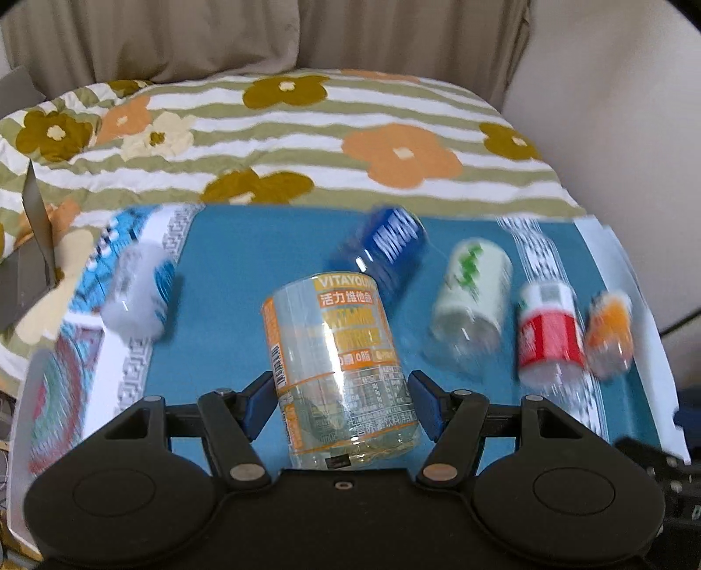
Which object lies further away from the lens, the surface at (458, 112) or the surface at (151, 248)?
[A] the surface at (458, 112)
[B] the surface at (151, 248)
A
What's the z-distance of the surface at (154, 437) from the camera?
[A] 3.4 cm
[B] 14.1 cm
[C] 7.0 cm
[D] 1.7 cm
C
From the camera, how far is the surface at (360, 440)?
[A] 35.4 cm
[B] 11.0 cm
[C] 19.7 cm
B
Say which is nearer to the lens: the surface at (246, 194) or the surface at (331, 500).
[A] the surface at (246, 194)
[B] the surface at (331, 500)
B
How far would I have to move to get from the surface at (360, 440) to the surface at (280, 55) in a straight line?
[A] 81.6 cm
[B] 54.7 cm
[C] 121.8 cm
C
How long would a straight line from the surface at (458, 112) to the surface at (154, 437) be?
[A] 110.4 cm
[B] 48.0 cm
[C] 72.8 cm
A
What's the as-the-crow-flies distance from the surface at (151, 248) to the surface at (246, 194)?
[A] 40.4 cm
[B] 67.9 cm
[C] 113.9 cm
A
